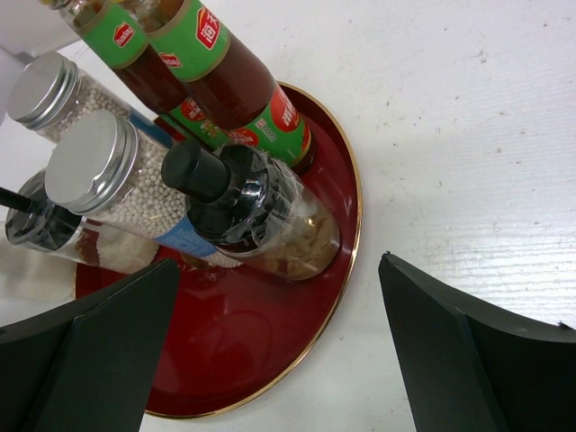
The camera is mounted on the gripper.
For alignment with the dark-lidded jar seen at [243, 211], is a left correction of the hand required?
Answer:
yes
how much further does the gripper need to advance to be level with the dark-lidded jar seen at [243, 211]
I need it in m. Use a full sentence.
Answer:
Along where the gripper points, the separation between its tips and the dark-lidded jar seen at [243, 211] is 0.036 m.
